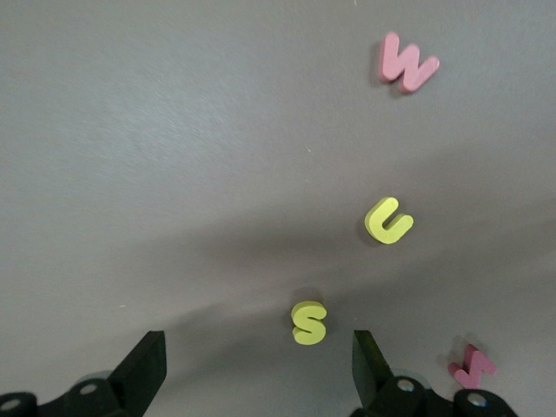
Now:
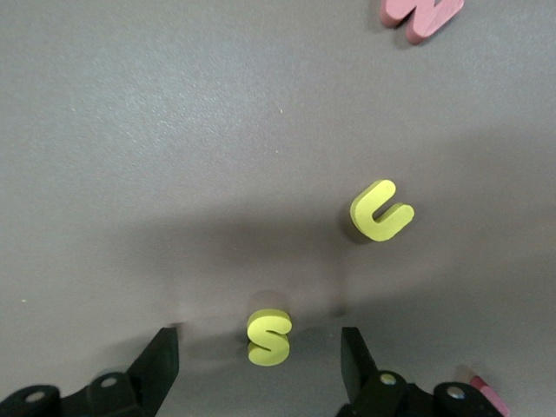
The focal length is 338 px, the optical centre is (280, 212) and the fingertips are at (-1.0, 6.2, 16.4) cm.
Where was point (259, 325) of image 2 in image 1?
[302, 314]
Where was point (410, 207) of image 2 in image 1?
[410, 216]
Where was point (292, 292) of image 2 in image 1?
[324, 287]
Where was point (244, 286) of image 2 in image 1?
[286, 284]
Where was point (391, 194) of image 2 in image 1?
[395, 207]
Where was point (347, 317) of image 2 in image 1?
[367, 304]
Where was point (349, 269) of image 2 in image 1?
[367, 267]
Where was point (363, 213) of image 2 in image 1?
[375, 223]
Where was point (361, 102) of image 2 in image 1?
[368, 139]
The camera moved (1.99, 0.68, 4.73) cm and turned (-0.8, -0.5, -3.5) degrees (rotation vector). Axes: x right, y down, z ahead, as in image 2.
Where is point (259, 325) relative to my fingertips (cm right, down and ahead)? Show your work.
Same point in image 1: (302, 314)
Lens distortion: small
Corrected for the turn = (302, 314) rotated by (0.8, 0.5, 3.5) degrees = (299, 310)
Disparity in x = 299 - 259 = 40 px
Pixels from centre = 299 - 280 = 19 px
Depth = (focal length * move right - pixels from centre * move ahead) / disparity = (338 * 1.99 - 19 * 4.73) / 40 = (672.62 - 89.87) / 40 = 582.75 / 40 = 14.6 cm
Right of the camera = (x - centre x) * depth / focal length = (259 - 280) * 14.6 / 338 = -0.9 cm
Down from the camera = (y - centre y) * depth / focal length = (325 - 212) * 14.6 / 338 = 4.9 cm
Offset = (right, down, depth) - fingertips = (-0.9, 4.9, 14.6) - (-1.0, 6.2, 16.4) = (0.1, -1.3, -1.8) cm
Between the fingers? maybe
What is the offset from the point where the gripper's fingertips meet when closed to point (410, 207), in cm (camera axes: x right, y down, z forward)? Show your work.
Same point in image 1: (410, 216)
Lens distortion: small, but there's too little parallax to triangulate reliably
Estimated depth ≈ 15.0 cm
Right of the camera = (x - centre x) * depth / focal length = (410 - 280) * 15.0 / 338 = 5.8 cm
Down from the camera = (y - centre y) * depth / focal length = (207 - 212) * 15.0 / 338 = -0.2 cm
Offset = (right, down, depth) - fingertips = (5.8, -0.2, 15.0) - (-1.0, 6.2, 16.4) = (6.8, -6.4, -1.4) cm
Between the fingers? no
